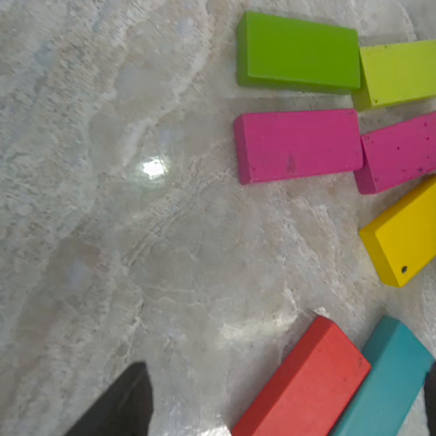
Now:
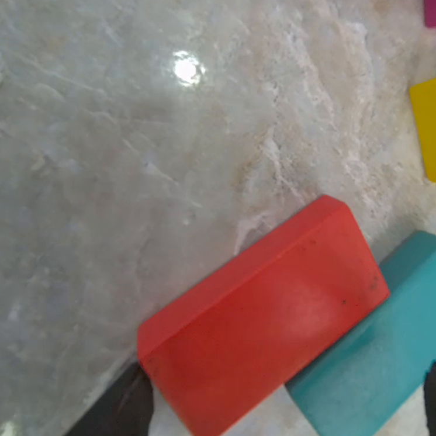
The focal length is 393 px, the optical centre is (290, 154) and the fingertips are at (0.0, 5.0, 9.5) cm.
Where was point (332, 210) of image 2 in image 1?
[327, 326]
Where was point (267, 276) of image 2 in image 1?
[299, 378]
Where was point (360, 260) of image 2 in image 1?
[349, 351]
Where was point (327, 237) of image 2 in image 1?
[327, 344]
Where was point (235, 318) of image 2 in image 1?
[286, 407]
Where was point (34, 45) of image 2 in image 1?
[157, 277]
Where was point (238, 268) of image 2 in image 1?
[283, 375]
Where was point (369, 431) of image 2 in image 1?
out of view
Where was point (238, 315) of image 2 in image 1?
[287, 404]
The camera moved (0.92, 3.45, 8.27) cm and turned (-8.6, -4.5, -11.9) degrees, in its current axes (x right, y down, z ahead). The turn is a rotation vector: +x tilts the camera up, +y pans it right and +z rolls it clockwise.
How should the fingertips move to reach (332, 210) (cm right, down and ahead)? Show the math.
Match in image 1: (327, 326)
Lens distortion: small, but non-square pixels can throw off triangulation
Estimated depth ≈ 10.3 cm
Right of the camera = (x - centre x) × depth / focal length = (332 - 290) × 10.3 / 393 = 1.1 cm
Down from the camera = (y - centre y) × depth / focal length = (210 - 154) × 10.3 / 393 = 1.5 cm
Offset = (right, down, depth) - fingertips = (1.1, 1.5, 10.3) - (0.0, 5.0, 9.5) = (1.1, -3.5, 0.8) cm
Would closing now pinch that exact spot? no
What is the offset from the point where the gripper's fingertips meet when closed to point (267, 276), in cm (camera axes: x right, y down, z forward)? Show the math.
Match in image 1: (299, 378)
Lens distortion: small, but non-square pixels can throw off triangulation
Estimated depth ≈ 9.8 cm
Right of the camera ≈ -0.6 cm
Down from the camera ≈ 2.8 cm
Offset = (right, down, depth) - fingertips = (-0.6, 2.8, 9.8) - (0.0, 5.0, 9.5) = (-0.6, -2.2, 0.3) cm
Would closing now pinch that exact spot? no
